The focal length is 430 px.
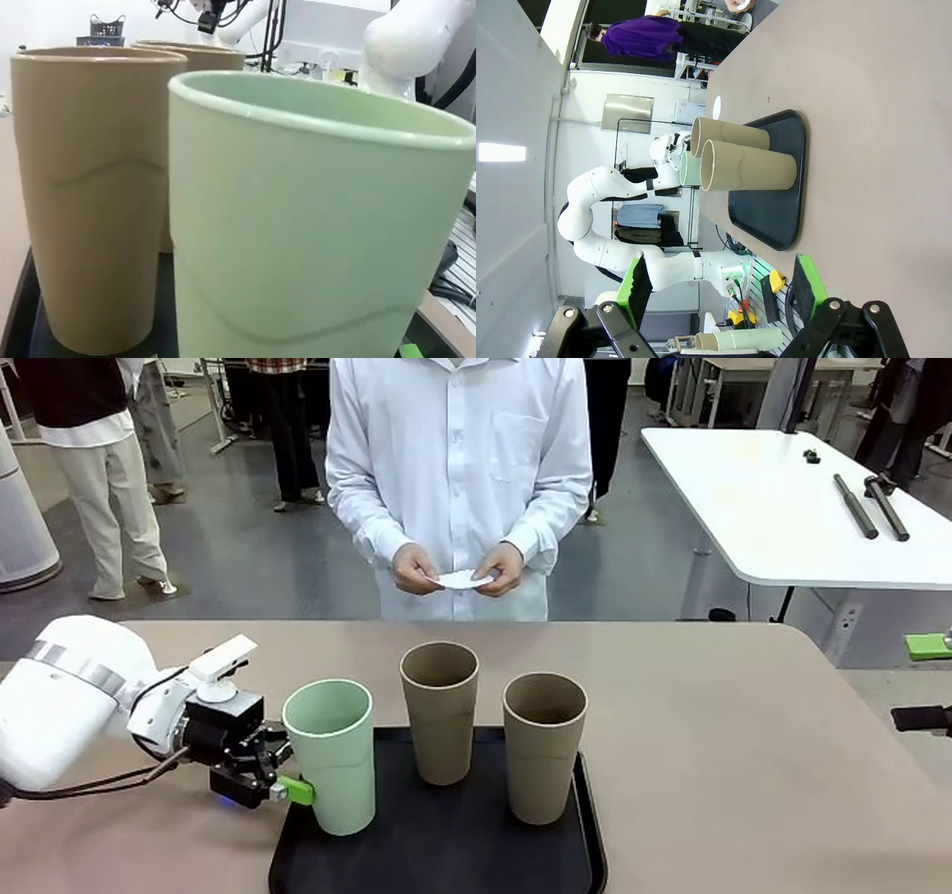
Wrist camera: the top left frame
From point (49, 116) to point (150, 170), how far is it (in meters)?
0.051

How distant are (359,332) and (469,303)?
57.6 centimetres

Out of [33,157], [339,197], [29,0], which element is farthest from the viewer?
[29,0]

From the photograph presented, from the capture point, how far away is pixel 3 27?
2.786m

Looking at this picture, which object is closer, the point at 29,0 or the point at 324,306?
the point at 324,306

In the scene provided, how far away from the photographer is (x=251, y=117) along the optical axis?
73 millimetres

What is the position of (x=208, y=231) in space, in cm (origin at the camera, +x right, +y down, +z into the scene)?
(-0.6, 1.1, 8.9)

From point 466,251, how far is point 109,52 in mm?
732

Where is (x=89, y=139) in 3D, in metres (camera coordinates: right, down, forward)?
(-0.061, -0.017, 0.169)

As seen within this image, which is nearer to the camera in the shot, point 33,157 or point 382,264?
point 382,264

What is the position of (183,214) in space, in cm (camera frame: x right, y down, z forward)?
(-1.2, 0.8, 9.6)

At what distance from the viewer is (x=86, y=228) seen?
0.185 meters

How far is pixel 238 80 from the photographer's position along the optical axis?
0.413ft

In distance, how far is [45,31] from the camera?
286.8 centimetres

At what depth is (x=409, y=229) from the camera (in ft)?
0.247

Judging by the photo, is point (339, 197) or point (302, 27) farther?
point (302, 27)

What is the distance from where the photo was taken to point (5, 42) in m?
2.818

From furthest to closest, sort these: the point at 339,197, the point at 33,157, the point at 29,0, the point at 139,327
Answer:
the point at 29,0 → the point at 139,327 → the point at 33,157 → the point at 339,197

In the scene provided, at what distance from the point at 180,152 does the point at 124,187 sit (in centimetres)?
10.2

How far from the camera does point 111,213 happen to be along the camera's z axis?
0.187 metres

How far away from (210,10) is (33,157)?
540 millimetres

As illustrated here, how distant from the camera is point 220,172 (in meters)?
0.081

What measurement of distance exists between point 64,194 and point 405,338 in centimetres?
23.0
